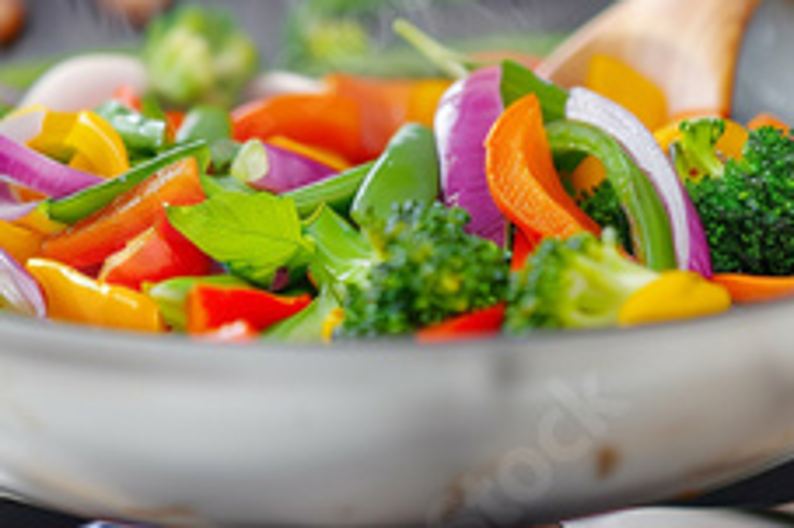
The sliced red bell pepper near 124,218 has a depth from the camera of 557 mm.
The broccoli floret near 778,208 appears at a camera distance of 533 mm.
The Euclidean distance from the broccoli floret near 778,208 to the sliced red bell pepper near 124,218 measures 134 mm.
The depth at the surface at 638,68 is 636 mm.
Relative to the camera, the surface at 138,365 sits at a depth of 438 mm.
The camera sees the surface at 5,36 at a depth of 674 mm.
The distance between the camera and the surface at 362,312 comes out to 498 mm.
